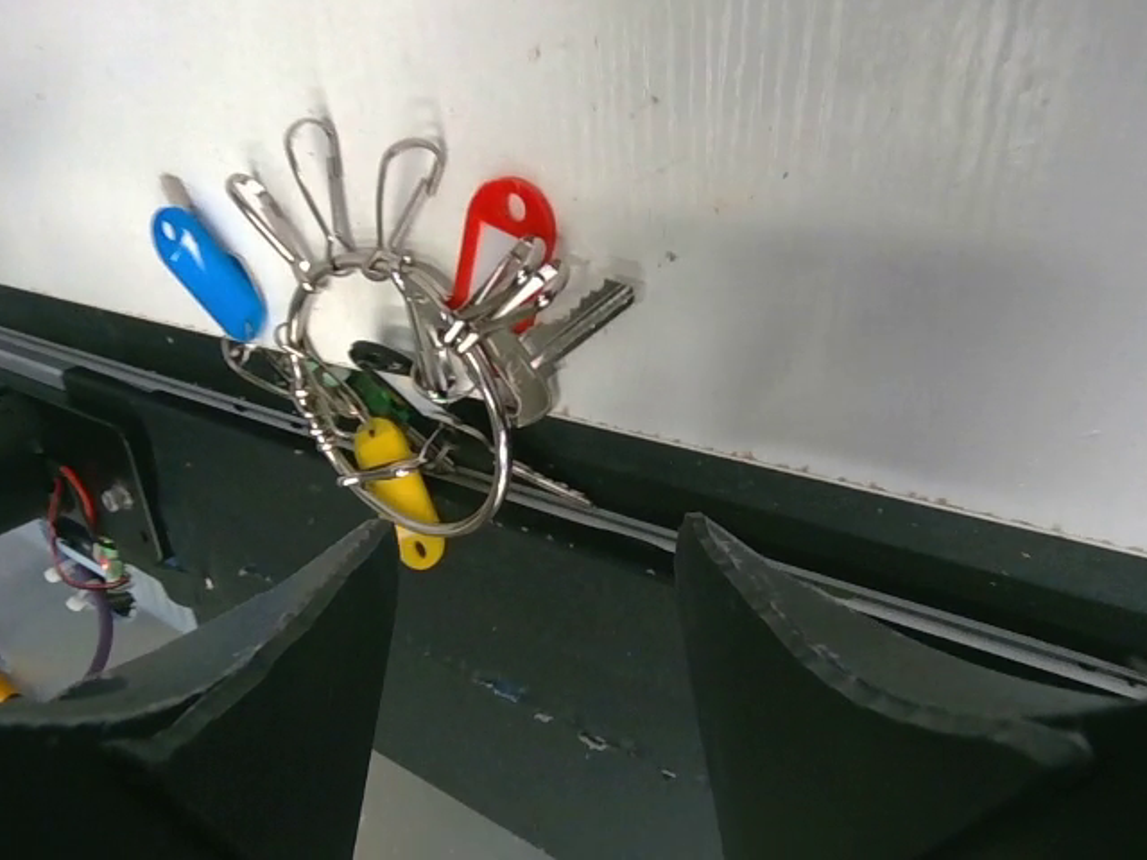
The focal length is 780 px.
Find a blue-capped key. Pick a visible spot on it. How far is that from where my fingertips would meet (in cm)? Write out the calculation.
Where the fingertips would meet: at (535, 529), depth ~ 14.9 cm
Blue-capped key: at (210, 273), depth ~ 23.1 cm
Ahead = object depth - fingertip depth = 23.1 - 14.9 = 8.2 cm
Right of the fingertips ~ -9.8 cm
Down from the fingertips ~ -6.7 cm
Total distance = sqrt(ahead**2 + right**2 + down**2) = sqrt(8.2**2 + (-9.8)**2 + (-6.7)**2) = 14.4 cm
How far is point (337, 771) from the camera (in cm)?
10.2
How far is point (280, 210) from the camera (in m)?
0.216
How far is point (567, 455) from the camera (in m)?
0.197
